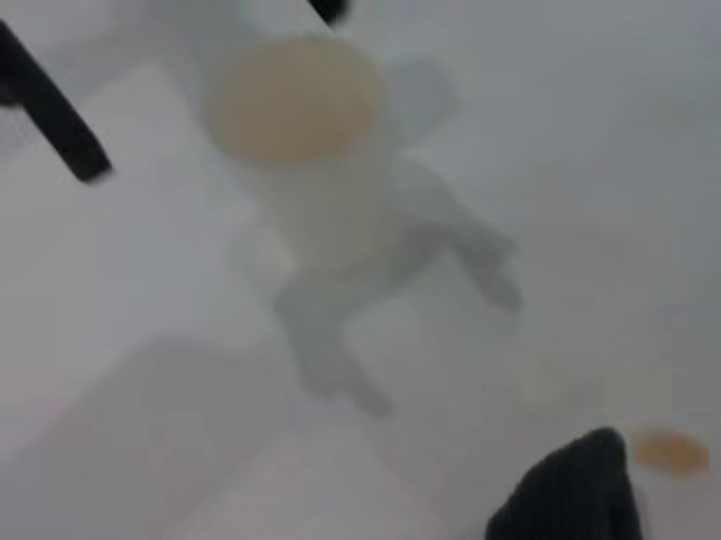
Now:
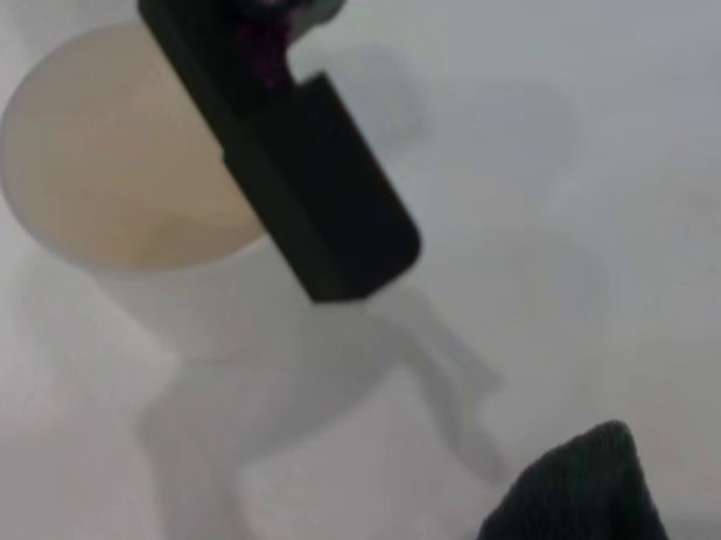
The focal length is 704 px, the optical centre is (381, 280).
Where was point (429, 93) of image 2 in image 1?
[459, 73]
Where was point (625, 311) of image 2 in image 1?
[630, 185]
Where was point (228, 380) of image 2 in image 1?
[345, 272]
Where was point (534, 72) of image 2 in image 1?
[535, 45]
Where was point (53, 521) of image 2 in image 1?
[243, 369]
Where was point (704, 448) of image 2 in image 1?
[706, 262]
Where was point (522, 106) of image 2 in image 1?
[529, 68]
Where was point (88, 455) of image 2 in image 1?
[260, 328]
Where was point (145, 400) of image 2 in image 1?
[291, 291]
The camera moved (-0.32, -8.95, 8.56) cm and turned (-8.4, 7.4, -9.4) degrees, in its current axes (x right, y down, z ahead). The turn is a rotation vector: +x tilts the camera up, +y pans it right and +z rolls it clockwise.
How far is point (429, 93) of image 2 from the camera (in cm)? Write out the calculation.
Same point in image 1: (459, 73)
Lens distortion: small
Corrected for the turn = (459, 73) rotated by (8.4, -7.4, 9.4) degrees = (413, -33)
Parallax in y = -33 - 93 = -126 px
Pixels from centre = -33 - 280 = -313 px
Depth = (focal length * move down - pixels from centre * move ahead) / parallax = (704 * (-8.95) - (-313) * 8.56) / (-126) = (-6300.8 - (-2679.28)) / (-126) = -3621.52 / (-126) = 28.7 cm
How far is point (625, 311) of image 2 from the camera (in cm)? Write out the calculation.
Same point in image 1: (630, 185)
Lens distortion: small
Corrected for the turn = (630, 185) rotated by (8.4, -7.4, 9.4) degrees = (557, 118)
Parallax in y = 118 - 311 = -193 px
Pixels from centre = 118 - 280 = -162 px
Depth = (focal length * move down - pixels from centre * move ahead) / parallax = (704 * (-8.95) - (-162) * 8.56) / (-193) = (-6300.8 - (-1386.72)) / (-193) = -4914.08 / (-193) = 25.5 cm
